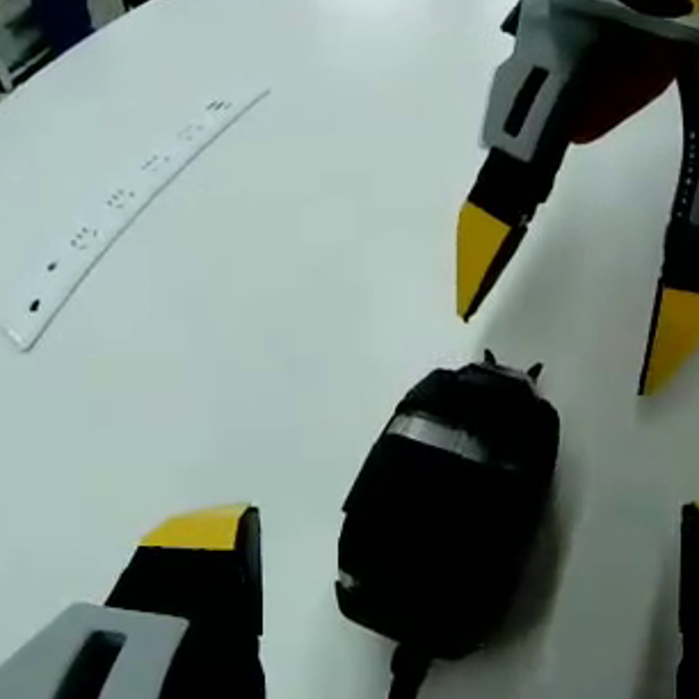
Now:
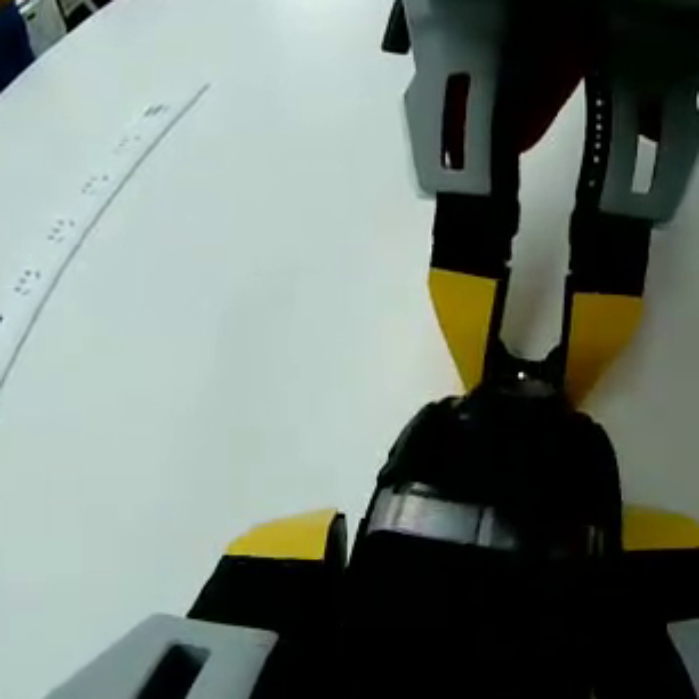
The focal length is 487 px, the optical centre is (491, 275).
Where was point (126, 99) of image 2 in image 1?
[190, 87]
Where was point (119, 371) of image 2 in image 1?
[167, 329]
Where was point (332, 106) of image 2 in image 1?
[382, 130]
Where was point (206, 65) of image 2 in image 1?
[269, 69]
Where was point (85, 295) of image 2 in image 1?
[139, 260]
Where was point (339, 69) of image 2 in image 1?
[391, 96]
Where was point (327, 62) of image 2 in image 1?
[381, 88]
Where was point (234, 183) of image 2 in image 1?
[288, 186]
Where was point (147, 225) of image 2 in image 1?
[204, 208]
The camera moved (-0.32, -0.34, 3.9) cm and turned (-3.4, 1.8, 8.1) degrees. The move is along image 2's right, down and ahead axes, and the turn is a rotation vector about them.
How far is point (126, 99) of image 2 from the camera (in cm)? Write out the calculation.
Same point in image 1: (190, 87)
Lens distortion: too large to triangulate
Depth ≈ 32.8 cm
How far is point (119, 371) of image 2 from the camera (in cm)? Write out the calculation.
Same point in image 1: (167, 329)
Lens distortion: too large to triangulate
Depth ≈ 16.9 cm
